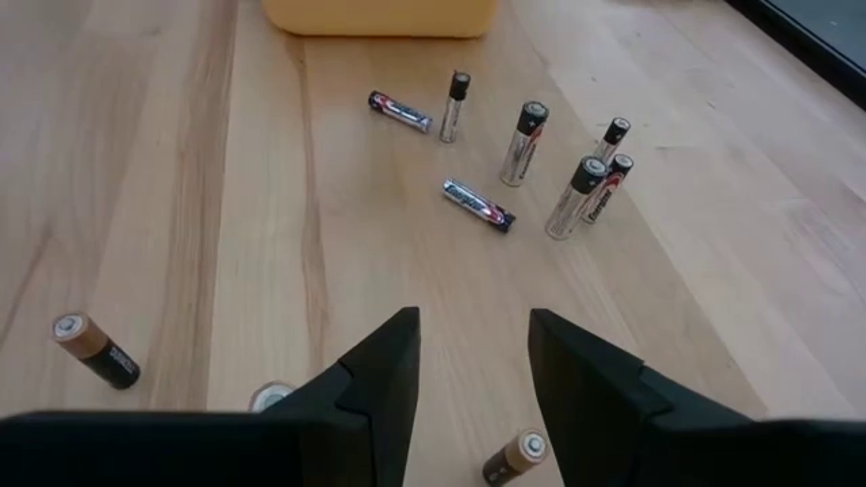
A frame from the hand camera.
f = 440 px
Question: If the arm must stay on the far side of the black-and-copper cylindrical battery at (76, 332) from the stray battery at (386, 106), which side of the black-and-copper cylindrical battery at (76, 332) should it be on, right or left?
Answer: left

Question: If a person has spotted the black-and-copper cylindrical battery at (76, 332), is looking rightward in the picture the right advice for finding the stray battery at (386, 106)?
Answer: yes

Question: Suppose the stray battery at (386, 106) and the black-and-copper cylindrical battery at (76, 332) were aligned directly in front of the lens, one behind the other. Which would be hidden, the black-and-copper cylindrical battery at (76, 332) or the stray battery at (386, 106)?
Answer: the stray battery

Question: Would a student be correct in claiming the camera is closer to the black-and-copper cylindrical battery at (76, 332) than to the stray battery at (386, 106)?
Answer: yes

